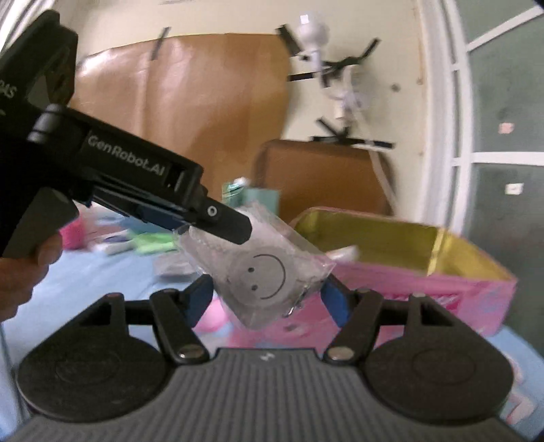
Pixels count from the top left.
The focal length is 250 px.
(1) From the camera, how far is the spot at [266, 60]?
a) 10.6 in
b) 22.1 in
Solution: b)
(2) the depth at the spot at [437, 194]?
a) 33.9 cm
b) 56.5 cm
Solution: b)
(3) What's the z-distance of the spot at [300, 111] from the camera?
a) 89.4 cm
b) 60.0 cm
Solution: b)
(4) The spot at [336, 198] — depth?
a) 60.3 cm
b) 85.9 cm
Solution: a)
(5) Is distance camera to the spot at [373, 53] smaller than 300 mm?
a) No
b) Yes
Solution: a)
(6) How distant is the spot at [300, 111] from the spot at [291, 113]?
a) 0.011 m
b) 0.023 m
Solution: b)
